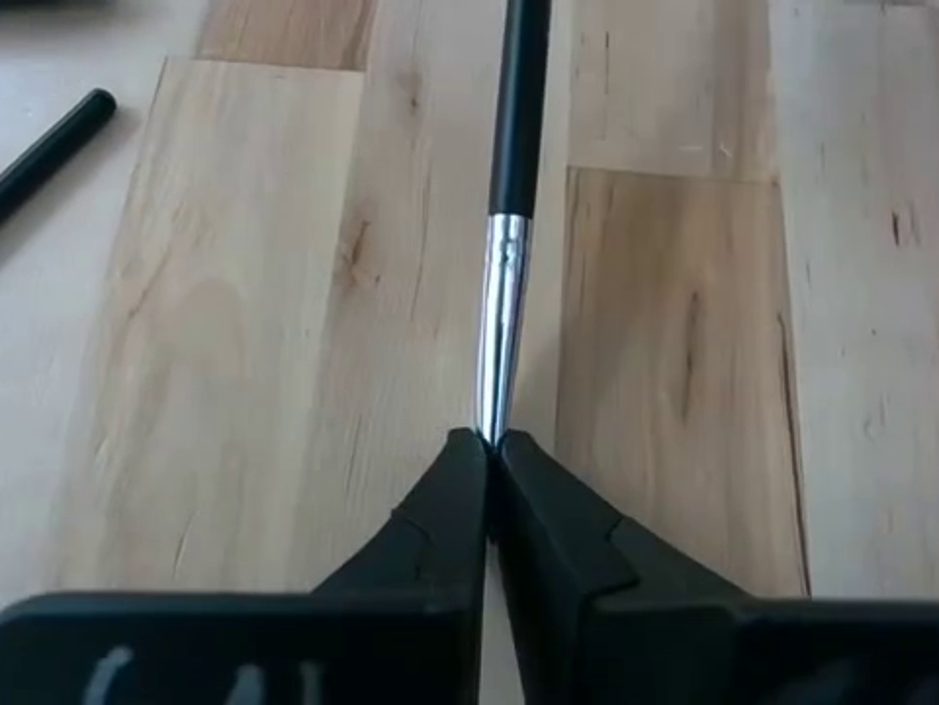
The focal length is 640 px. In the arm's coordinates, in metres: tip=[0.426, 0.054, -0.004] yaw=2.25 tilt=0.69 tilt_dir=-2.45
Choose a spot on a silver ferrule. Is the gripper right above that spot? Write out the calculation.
Silver ferrule: pixel (493, 402)
Spot straight below the gripper: (499, 467)
Gap right in the image ≈ -0.002 m
Gap up in the image ≈ 0.005 m
Image right, in the arm's axes = (cos(yaw), sin(yaw)) = (cos(2.25), sin(2.25)) = (-0.628, 0.778)
Image up, in the arm's axes = (-sin(yaw), cos(yaw)) = (-0.778, -0.628)
Move = gap right * image right + gap up * image up = -0.002 * (-0.628, 0.778) + 0.005 * (-0.778, -0.628) = (-0.003, -0.005) m
New position = tip + move = (0.426, 0.054) + (-0.003, -0.005) = (0.423, 0.049) m
Distance to move = sqrt((-0.003)^2 + (-0.005)^2) = 0.006 m
Lined up (within 0.02 m)? 0.006 < 0.02, so yes
